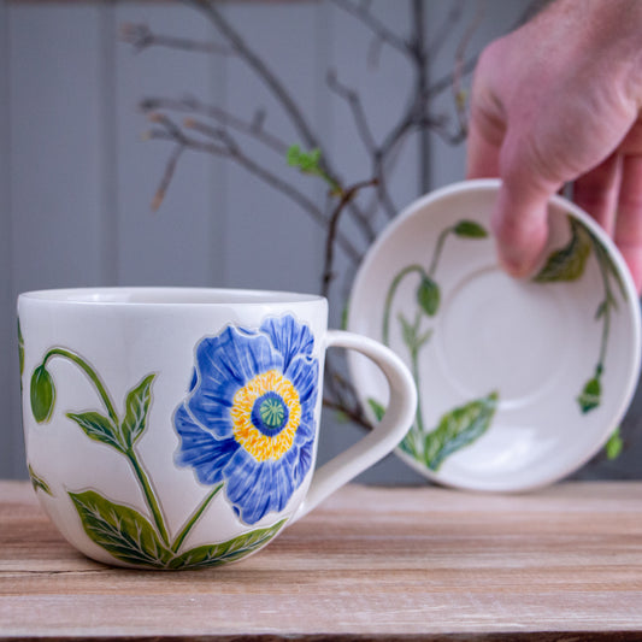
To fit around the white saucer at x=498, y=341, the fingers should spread 12.7 centimeters.
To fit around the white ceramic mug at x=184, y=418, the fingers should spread 11.6 centimeters.
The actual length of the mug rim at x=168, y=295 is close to 10.8 centimeters.
